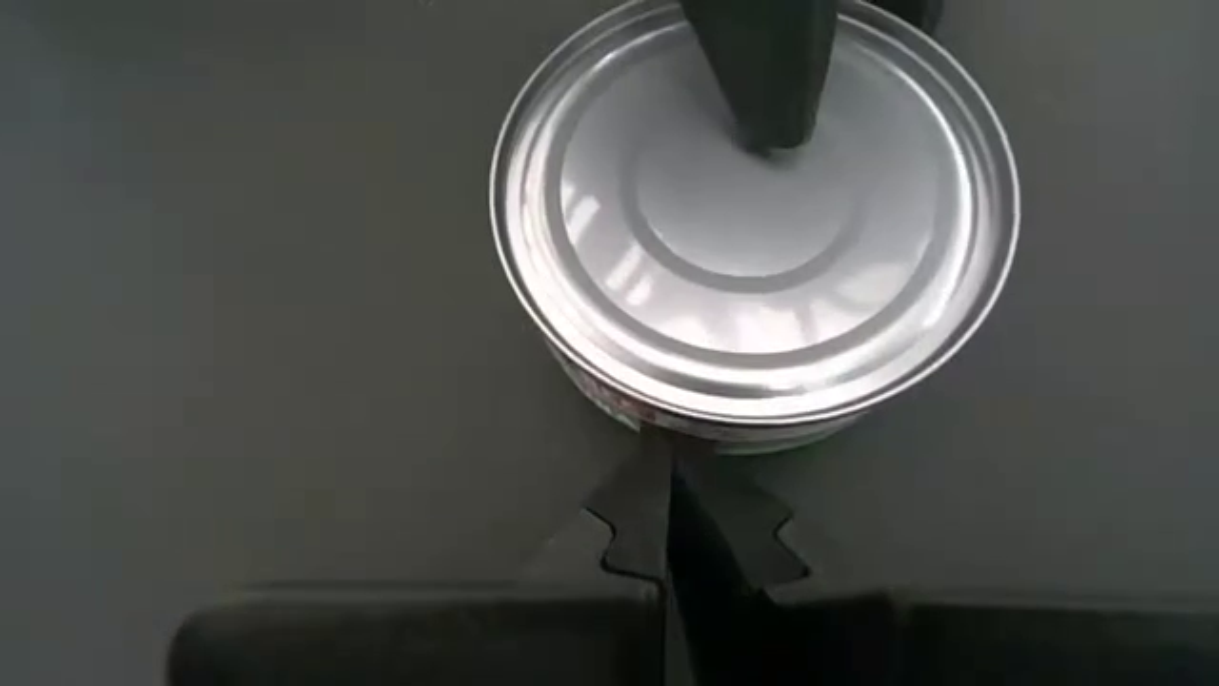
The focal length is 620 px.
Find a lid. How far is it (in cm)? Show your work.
Position in the image: (755, 286)
Endpoints: (494, 216), (1018, 211)
Apparent span = √((1018 - 494)² + (216 - 211)²) = 524 px
Physical span ≈ 8.6 cm
Depth = focal length · physical span / apparent span = 620 · 8.6 / 524 = 10.2 cm
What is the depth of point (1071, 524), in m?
0.12
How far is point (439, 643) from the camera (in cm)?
3.4
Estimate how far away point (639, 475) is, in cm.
8.4
